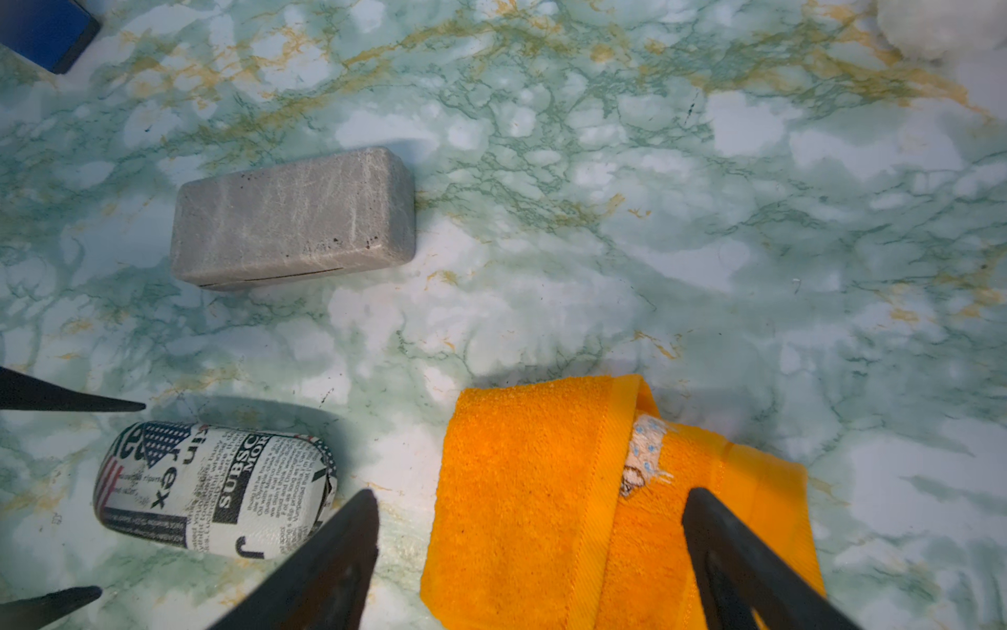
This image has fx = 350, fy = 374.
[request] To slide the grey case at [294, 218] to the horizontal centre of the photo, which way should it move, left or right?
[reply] right
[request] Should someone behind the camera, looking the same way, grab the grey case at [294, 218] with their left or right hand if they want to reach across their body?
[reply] right
